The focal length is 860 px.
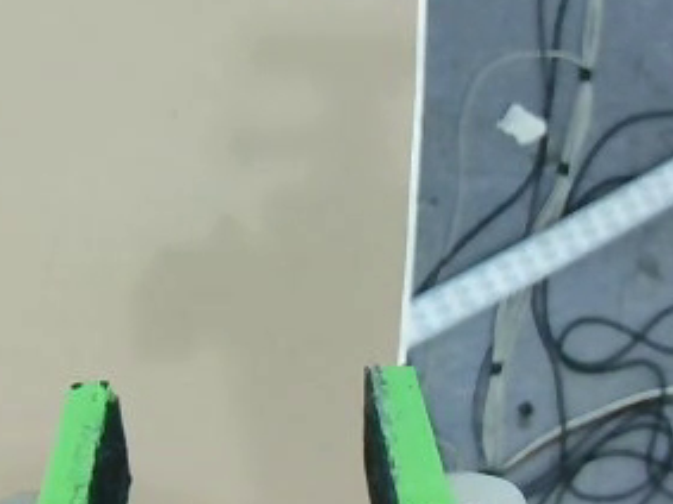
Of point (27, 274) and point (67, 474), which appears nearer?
point (67, 474)

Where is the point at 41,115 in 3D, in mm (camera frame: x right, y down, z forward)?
(-112, -52, 313)

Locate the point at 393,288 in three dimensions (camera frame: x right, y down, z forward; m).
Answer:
(0.023, 0.015, 0.342)

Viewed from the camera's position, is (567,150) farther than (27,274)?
Yes

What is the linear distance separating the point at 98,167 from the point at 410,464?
0.23m

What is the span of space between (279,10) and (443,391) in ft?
3.51

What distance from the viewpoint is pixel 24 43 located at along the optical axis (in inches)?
12.15

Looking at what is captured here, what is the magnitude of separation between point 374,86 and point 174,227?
0.10m

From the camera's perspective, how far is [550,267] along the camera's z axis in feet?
4.35

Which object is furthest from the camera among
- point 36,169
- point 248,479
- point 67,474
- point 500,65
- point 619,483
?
point 619,483

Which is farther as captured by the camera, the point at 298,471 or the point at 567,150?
the point at 567,150

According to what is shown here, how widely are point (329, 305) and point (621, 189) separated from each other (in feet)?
3.59

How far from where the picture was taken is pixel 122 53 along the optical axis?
1.032 feet

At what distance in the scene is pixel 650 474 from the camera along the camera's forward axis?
4.625ft

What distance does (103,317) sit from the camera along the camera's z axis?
0.33m

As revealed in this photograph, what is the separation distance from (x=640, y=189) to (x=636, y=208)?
0.03 metres

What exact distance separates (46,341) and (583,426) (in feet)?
3.94

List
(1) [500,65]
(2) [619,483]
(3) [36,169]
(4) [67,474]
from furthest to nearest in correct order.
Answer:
1. (2) [619,483]
2. (1) [500,65]
3. (3) [36,169]
4. (4) [67,474]

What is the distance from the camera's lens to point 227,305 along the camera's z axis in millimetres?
335

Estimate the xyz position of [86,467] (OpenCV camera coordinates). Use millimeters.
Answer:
(-35, 31, 116)

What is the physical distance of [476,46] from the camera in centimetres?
126.4

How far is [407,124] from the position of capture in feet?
1.09

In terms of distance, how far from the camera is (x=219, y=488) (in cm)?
34.5
